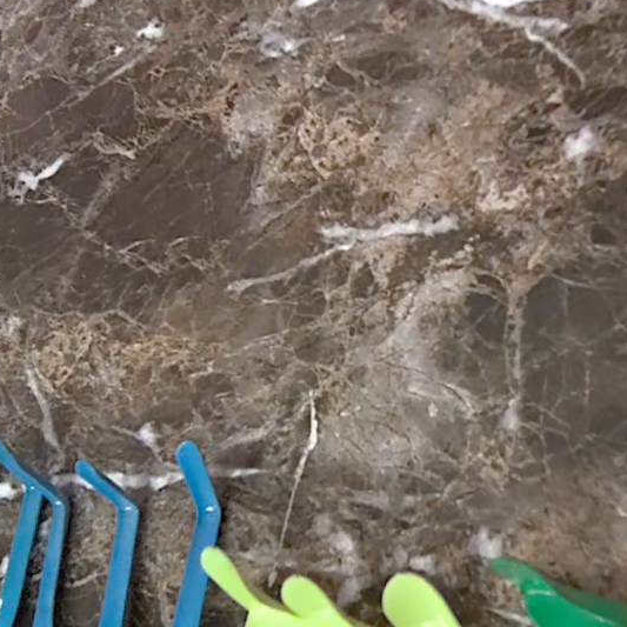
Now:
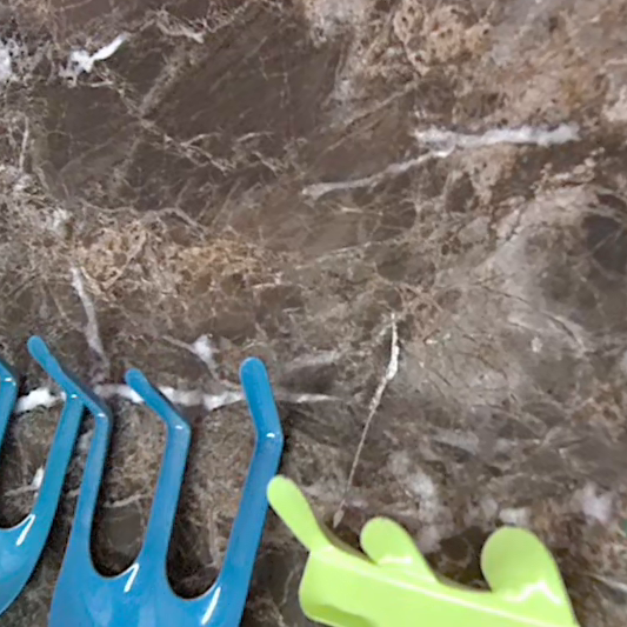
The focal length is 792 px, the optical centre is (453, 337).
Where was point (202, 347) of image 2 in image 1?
[147, 434]
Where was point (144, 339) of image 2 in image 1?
[94, 430]
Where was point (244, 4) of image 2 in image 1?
[169, 123]
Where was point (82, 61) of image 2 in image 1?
[28, 181]
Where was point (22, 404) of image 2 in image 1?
out of view
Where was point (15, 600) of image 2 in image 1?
out of view
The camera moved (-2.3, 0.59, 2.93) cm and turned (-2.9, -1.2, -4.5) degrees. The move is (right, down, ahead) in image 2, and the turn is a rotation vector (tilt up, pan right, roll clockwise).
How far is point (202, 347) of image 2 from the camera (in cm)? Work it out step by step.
Match in image 1: (147, 434)
Lens distortion: small, but non-square pixels can throw off triangulation
Estimated depth: about 24.0 cm
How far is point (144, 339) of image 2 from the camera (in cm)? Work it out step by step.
Match in image 1: (94, 430)
Lens distortion: small, but non-square pixels can throw off triangulation
Estimated depth: about 25.0 cm
